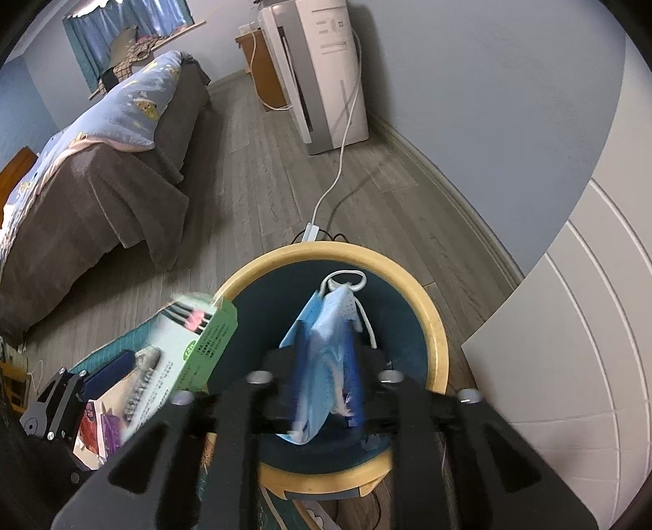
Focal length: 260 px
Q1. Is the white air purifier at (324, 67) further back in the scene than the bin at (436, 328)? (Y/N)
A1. Y

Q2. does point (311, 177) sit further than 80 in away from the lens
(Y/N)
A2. N

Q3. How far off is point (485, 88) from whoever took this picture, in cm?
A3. I'd estimate 29.1 cm.

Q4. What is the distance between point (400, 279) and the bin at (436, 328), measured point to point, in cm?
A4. I'd say 6.1 cm.

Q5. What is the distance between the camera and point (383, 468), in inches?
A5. Point (383, 468) sits about 6.0 in away.

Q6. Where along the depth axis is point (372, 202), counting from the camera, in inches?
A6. Point (372, 202) sits about 26.5 in away.

